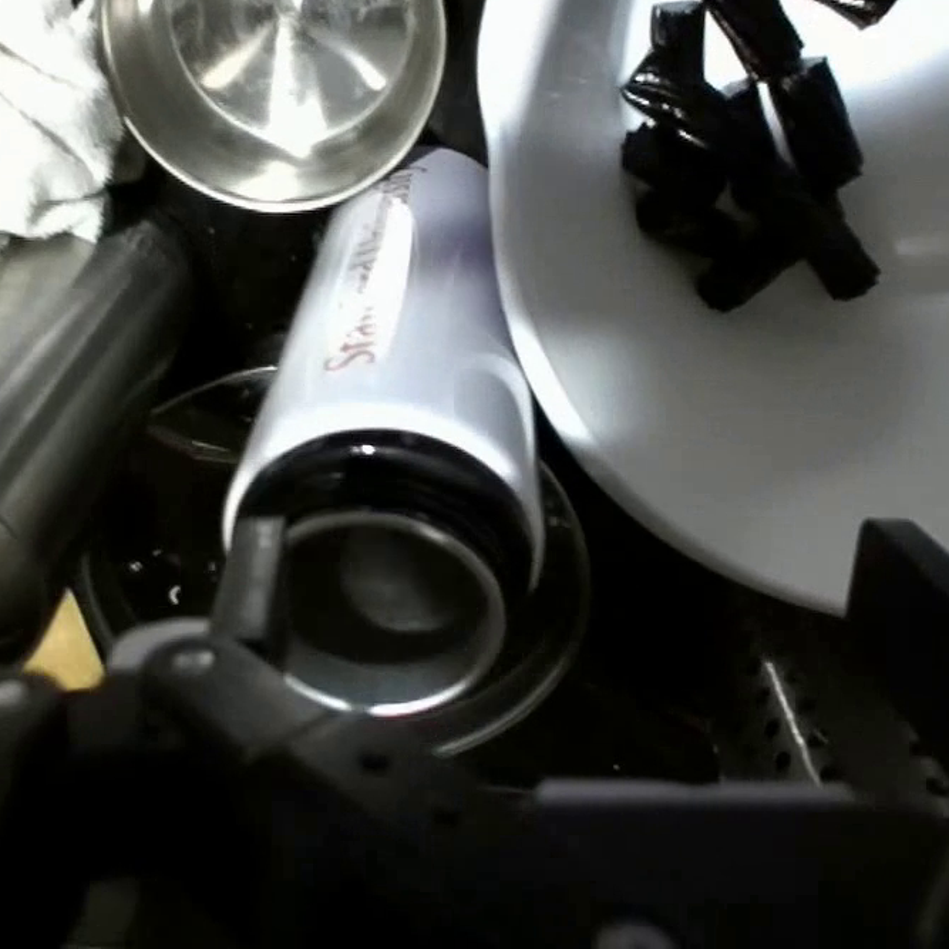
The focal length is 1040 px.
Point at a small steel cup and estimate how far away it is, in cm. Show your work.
Pixel: (275, 66)
Edges: (107, 69), (441, 69)
Span in pixels = 441 - 107 = 334 px
Actual span ≈ 10.6 cm
Distance from the camera = focal length × actual span / span in pixels = 1040 × 10.6 / 334 = 33.0 cm
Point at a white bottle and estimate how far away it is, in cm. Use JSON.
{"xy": [399, 316], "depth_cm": 26.0}
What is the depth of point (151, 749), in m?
0.11
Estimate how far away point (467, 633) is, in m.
0.22
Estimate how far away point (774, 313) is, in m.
0.37
